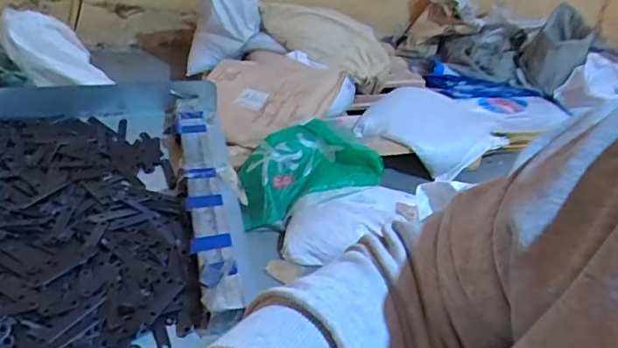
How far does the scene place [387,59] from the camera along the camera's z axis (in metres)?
2.454

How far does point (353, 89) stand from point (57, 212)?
6.094 feet

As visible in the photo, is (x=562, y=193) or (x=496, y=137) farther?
(x=496, y=137)

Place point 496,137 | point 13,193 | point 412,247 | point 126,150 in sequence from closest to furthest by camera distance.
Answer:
point 412,247, point 13,193, point 126,150, point 496,137

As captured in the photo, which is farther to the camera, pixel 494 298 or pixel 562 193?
pixel 494 298

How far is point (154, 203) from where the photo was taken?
1.685ft

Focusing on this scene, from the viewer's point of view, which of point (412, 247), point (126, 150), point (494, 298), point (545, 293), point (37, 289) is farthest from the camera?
point (126, 150)

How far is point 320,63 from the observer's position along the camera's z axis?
2248 mm

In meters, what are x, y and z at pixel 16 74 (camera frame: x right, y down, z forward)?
(-0.929, -0.315, 1.773)

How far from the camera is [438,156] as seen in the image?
2.120 m

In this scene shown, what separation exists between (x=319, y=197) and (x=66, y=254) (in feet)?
4.424

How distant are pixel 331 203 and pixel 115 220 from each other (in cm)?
129.8

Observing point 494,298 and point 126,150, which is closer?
point 494,298

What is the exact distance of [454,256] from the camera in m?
0.321

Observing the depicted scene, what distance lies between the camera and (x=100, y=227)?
0.470m

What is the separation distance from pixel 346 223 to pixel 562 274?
1442 mm

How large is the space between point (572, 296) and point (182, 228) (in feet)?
1.072

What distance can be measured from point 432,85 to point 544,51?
52.1cm

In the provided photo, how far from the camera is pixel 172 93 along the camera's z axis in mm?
664

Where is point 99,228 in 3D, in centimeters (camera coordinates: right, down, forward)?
(-17.6, 4.6, 46.9)

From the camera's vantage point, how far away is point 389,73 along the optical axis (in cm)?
242.7

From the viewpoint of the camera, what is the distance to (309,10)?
241.6 centimetres

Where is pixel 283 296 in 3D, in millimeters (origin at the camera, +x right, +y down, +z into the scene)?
(-14, 69, 312)
